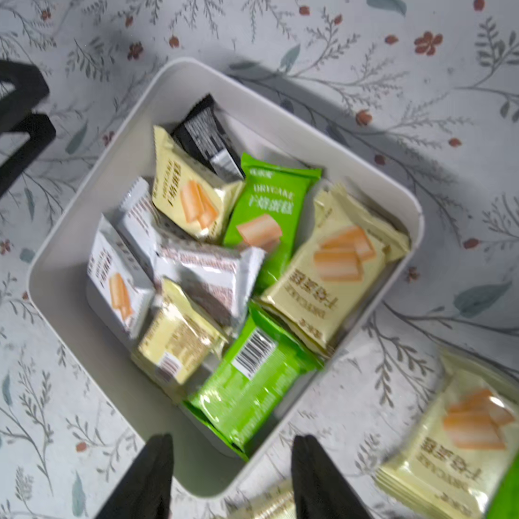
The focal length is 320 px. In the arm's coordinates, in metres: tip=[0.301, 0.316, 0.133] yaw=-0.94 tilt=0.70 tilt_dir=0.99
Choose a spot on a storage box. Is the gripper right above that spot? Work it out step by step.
Storage box: at (111, 161)
Spot straight below the gripper: (280, 396)
Error right in the image: about -0.111 m
Error up in the image: about 0.140 m
Image right, in the arm's axes = (cos(yaw), sin(yaw)) = (cos(-0.94), sin(-0.94)) = (0.590, -0.808)
Image up, in the arm's axes = (-sin(yaw), cos(yaw)) = (0.808, 0.590)
Move = error right * image right + error up * image up = -0.111 * (0.590, -0.808) + 0.140 * (0.808, 0.590) = (0.048, 0.172) m
Goal = tip + move = (0.301, 0.316) + (0.048, 0.172) = (0.349, 0.488) m
Length of the move = sqrt(0.048^2 + 0.172^2) = 0.179 m
Lined up (within 0.02 m)? 0.179 >= 0.02, so no
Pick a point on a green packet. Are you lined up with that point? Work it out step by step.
Green packet: at (247, 380)
Spot straight below the gripper: (280, 396)
Error right in the image: about -0.018 m
Error up in the image: about 0.007 m
Image right, in the arm's axes = (cos(yaw), sin(yaw)) = (cos(-0.94), sin(-0.94)) = (0.590, -0.808)
Image up, in the arm's axes = (-sin(yaw), cos(yaw)) = (0.808, 0.590)
Move = error right * image right + error up * image up = -0.018 * (0.590, -0.808) + 0.007 * (0.808, 0.590) = (-0.005, 0.019) m
Goal = tip + move = (0.301, 0.316) + (-0.005, 0.019) = (0.296, 0.335) m
Length of the move = sqrt((-0.005)^2 + 0.019^2) = 0.01965 m
Lined up (within 0.02 m)? 0.01965 < 0.02, so yes
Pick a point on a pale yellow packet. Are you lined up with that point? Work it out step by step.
Pale yellow packet: at (466, 434)
Spot straight below the gripper: (280, 396)
Error right in the image: about 0.097 m
Error up in the image: about -0.016 m
Image right, in the arm's axes = (cos(yaw), sin(yaw)) = (cos(-0.94), sin(-0.94)) = (0.590, -0.808)
Image up, in the arm's axes = (-sin(yaw), cos(yaw)) = (0.808, 0.590)
Move = error right * image right + error up * image up = 0.097 * (0.590, -0.808) + (-0.016) * (0.808, 0.590) = (0.044, -0.088) m
Goal = tip + move = (0.301, 0.316) + (0.044, -0.088) = (0.345, 0.228) m
Length of the move = sqrt(0.044^2 + (-0.088)^2) = 0.098 m
Lined up (within 0.02 m)? 0.098 >= 0.02, so no
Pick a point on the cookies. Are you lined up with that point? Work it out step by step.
Cookies: at (213, 278)
Spot straight below the gripper: (280, 396)
Error right in the image: about -0.039 m
Error up in the image: about 0.063 m
Image right, in the arm's axes = (cos(yaw), sin(yaw)) = (cos(-0.94), sin(-0.94)) = (0.590, -0.808)
Image up, in the arm's axes = (-sin(yaw), cos(yaw)) = (0.808, 0.590)
Move = error right * image right + error up * image up = -0.039 * (0.590, -0.808) + 0.063 * (0.808, 0.590) = (0.028, 0.069) m
Goal = tip + move = (0.301, 0.316) + (0.028, 0.069) = (0.329, 0.385) m
Length of the move = sqrt(0.028^2 + 0.069^2) = 0.074 m
Lined up (within 0.02 m)? 0.074 >= 0.02, so no
